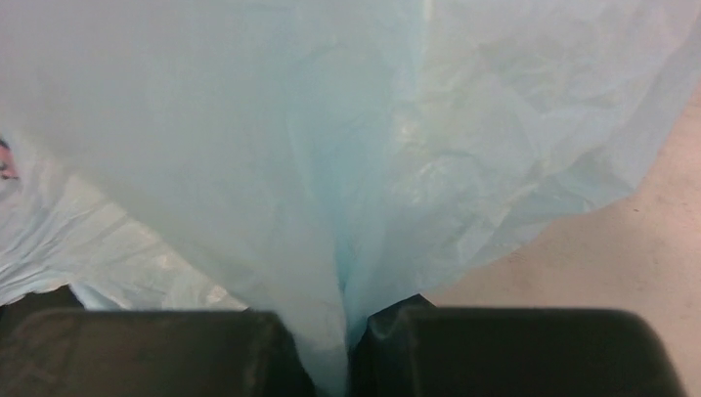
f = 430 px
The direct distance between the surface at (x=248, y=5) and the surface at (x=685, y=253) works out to 18.0 cm.
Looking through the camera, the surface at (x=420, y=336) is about 3.2 cm away.
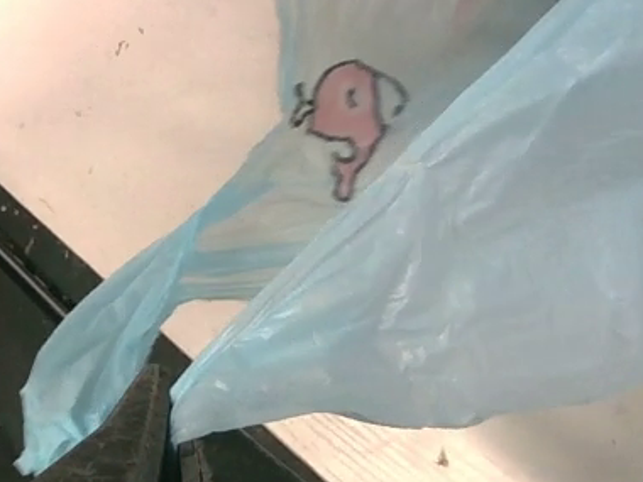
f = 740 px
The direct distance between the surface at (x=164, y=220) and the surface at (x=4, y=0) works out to 22.4 cm.
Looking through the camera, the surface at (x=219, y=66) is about 37.5 cm away.
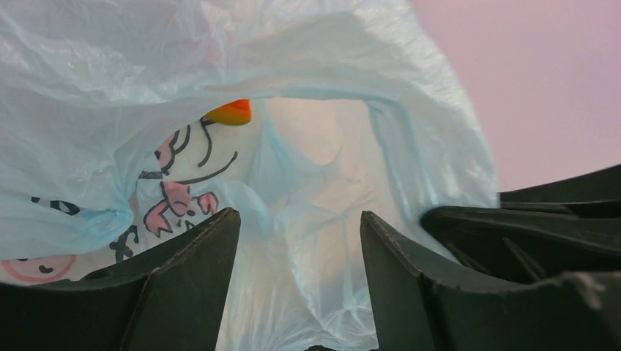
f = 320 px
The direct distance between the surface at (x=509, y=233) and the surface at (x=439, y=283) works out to 9.8 cm.
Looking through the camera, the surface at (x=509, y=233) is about 14.1 cm away.
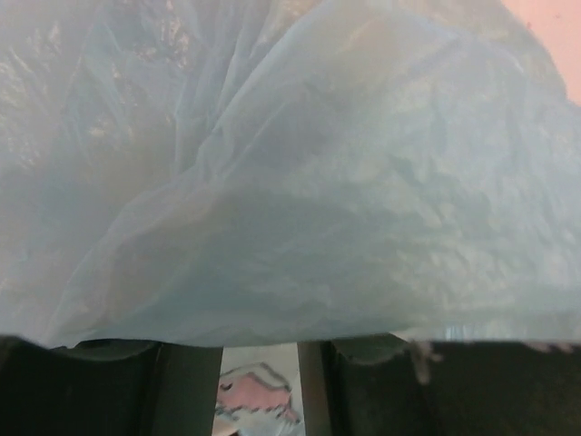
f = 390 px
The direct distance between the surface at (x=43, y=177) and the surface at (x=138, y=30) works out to 9.0 cm.
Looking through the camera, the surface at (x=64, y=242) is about 18.6 cm away.
